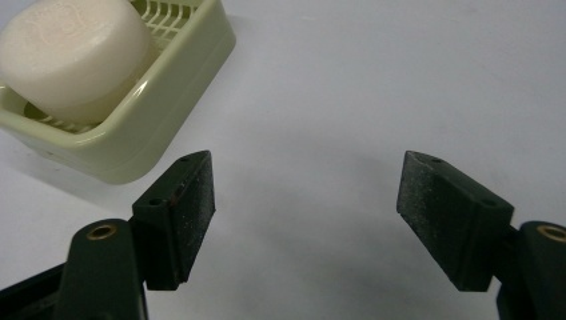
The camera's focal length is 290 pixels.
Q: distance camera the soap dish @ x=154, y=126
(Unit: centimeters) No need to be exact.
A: approx. 14 cm
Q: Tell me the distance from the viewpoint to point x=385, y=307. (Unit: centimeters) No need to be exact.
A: approx. 11 cm
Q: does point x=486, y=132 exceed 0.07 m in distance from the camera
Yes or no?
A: yes
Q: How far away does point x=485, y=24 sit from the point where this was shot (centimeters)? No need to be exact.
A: approx. 17 cm
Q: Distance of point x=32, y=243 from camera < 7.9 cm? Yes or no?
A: no
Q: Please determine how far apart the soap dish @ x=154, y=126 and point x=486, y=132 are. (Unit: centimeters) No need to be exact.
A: approx. 16 cm
